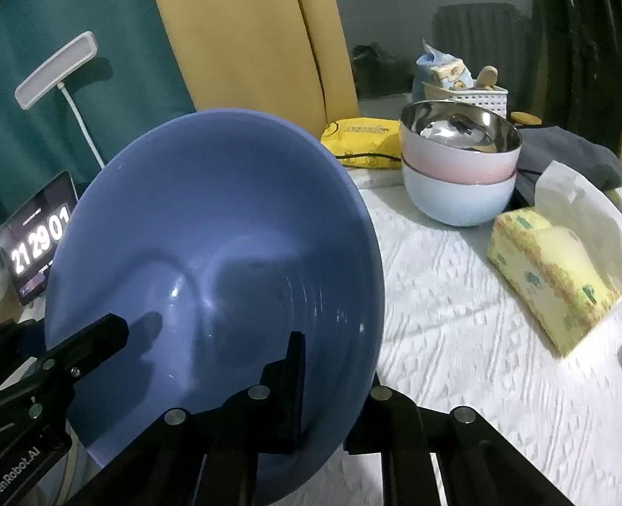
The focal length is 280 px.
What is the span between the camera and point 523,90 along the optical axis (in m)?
0.734

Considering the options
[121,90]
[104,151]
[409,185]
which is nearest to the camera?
[409,185]

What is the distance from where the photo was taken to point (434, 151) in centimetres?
18.8

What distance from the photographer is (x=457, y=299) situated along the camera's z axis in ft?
0.630

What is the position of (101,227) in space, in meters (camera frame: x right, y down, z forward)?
(-0.117, -0.016, 0.120)

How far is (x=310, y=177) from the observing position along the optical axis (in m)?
0.106

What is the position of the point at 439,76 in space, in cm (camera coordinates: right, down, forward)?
(15.7, -22.1, 26.3)

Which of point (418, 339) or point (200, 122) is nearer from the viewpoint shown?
point (200, 122)

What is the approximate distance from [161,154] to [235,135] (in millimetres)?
42

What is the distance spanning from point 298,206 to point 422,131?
0.616 feet

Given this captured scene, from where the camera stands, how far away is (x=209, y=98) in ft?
1.058

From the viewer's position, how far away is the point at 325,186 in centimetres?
10.0

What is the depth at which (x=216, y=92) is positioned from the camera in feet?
1.044

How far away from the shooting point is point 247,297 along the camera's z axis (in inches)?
6.16

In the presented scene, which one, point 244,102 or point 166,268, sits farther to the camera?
point 244,102

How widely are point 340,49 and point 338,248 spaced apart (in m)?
0.328

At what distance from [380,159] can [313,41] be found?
18.5 cm

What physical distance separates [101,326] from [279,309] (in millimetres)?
94

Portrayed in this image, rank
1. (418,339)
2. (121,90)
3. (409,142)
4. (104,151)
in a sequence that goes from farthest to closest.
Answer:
(104,151) > (121,90) > (409,142) > (418,339)

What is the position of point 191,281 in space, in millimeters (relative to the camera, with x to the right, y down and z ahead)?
(-75, 17, 162)

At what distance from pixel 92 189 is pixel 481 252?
0.295 metres

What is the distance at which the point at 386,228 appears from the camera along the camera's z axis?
27.6cm
